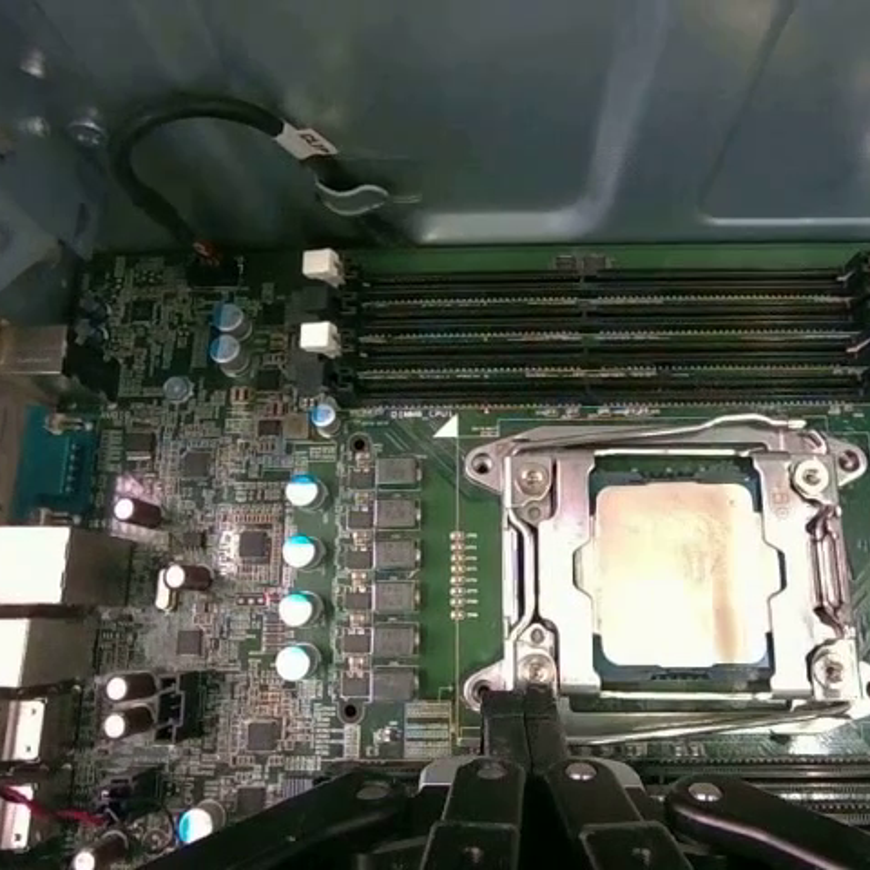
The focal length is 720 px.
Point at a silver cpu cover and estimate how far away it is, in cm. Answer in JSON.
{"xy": [651, 588], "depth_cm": 17.0}
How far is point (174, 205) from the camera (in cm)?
17.7
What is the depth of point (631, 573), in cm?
17.1
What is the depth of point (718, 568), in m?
0.171
